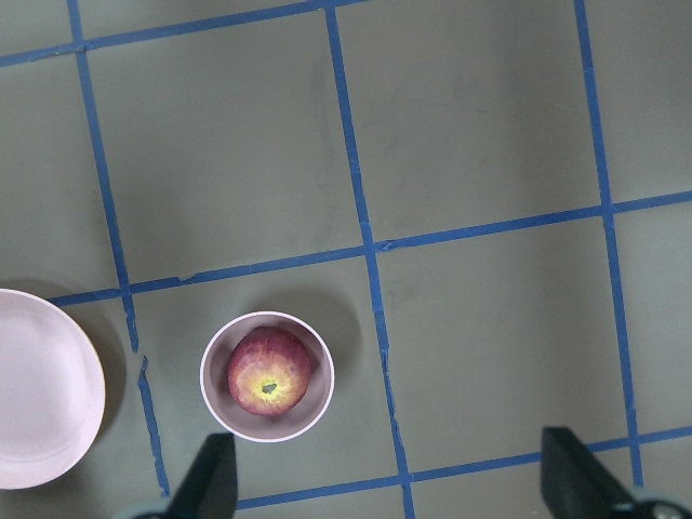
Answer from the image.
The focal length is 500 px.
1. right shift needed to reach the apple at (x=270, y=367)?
No.
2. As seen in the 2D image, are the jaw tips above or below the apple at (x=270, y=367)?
Below.
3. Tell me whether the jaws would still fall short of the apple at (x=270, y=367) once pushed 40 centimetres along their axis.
No.
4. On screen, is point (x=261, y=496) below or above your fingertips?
Below.
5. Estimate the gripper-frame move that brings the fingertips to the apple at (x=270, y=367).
8.2 centimetres left, then 6.4 centimetres down, then 27.4 centimetres forward.
